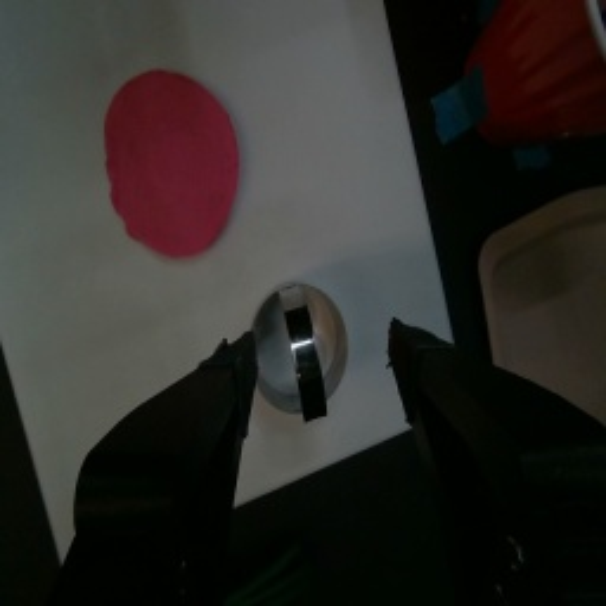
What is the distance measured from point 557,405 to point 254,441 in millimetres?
191

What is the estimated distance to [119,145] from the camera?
0.217m

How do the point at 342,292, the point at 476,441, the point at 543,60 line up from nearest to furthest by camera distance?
the point at 476,441 < the point at 543,60 < the point at 342,292

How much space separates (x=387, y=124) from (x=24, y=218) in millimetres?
226

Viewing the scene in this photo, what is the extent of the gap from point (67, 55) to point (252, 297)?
149 millimetres

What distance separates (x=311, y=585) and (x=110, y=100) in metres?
0.265

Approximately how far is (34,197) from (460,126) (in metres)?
0.266

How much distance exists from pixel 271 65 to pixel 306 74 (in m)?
0.023

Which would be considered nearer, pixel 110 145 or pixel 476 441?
pixel 476 441

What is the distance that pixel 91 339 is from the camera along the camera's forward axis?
0.730 feet

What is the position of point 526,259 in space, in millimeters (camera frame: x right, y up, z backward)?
(154, 23, -252)

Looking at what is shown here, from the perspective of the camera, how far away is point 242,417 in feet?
0.414

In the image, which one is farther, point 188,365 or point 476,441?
point 188,365

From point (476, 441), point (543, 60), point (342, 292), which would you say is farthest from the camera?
point (342, 292)

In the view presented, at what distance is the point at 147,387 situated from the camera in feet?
0.754

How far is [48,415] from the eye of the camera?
220 mm

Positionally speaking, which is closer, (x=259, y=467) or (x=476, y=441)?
(x=476, y=441)

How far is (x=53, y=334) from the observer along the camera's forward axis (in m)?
0.219

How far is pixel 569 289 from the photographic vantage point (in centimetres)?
25.7

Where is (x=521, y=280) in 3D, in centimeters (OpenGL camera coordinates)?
(15.1, 1.2, -25.3)

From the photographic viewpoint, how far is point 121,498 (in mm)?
70

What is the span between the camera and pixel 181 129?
221 millimetres

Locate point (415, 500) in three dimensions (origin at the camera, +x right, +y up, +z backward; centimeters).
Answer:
(8.0, -10.5, -26.2)
